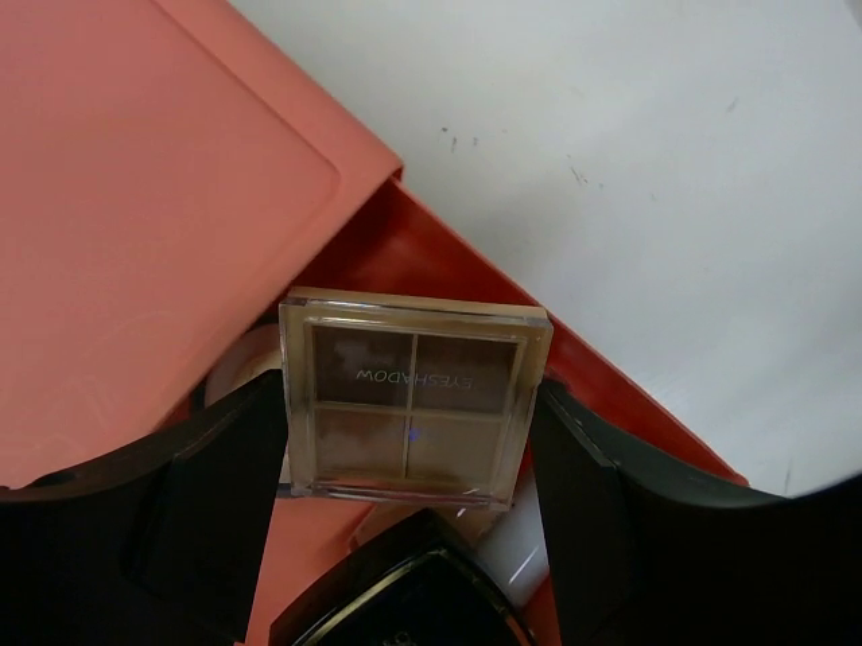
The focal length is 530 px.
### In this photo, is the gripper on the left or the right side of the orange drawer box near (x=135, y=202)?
right

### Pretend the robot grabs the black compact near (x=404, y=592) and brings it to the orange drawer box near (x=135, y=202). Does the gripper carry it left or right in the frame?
left

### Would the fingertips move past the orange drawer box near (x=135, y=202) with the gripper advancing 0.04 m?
yes

